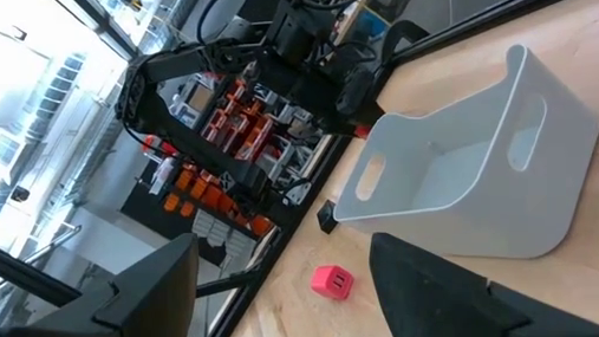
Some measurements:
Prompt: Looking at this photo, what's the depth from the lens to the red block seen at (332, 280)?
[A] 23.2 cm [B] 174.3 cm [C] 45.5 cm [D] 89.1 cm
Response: C

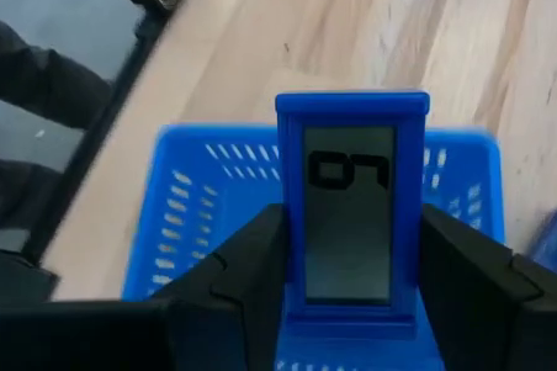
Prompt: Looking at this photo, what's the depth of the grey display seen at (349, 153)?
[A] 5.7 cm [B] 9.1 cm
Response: B

